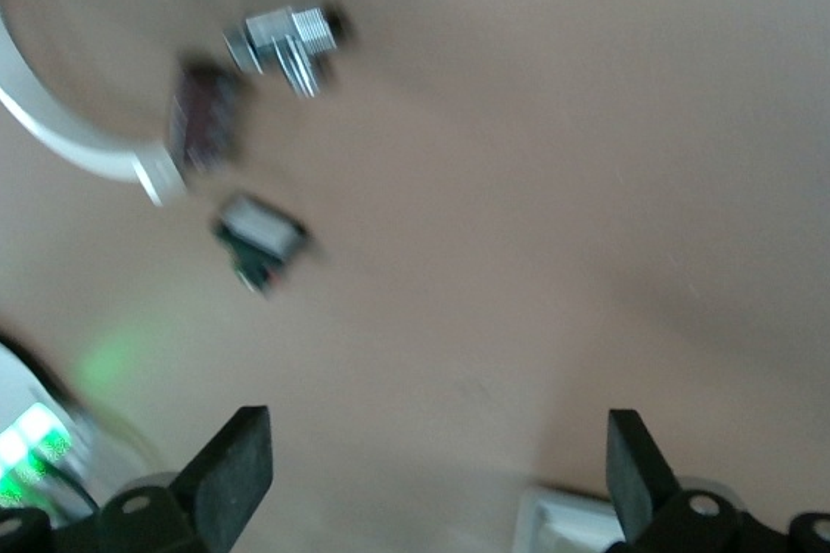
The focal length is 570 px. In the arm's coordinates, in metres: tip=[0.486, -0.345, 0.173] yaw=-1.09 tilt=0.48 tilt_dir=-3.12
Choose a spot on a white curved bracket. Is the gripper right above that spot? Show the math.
White curved bracket: at (102, 152)
Going straight down, the gripper lands at: (528, 177)
Gap right in the image: about -0.266 m
Gap up in the image: about 0.003 m
Image right, in the arm's axes = (cos(yaw), sin(yaw)) = (cos(-1.09), sin(-1.09)) = (0.462, -0.887)
Image up, in the arm's axes = (-sin(yaw), cos(yaw)) = (0.887, 0.462)
Move = gap right * image right + gap up * image up = -0.266 * (0.462, -0.887) + 0.003 * (0.887, 0.462) = (-0.120, 0.237) m
Target = tip + move = (0.486, -0.345) + (-0.120, 0.237) = (0.366, -0.108) m
Distance to move = sqrt((-0.120)^2 + 0.237^2) = 0.266 m
Lined up (within 0.02 m)? 0.266 >= 0.02, so no
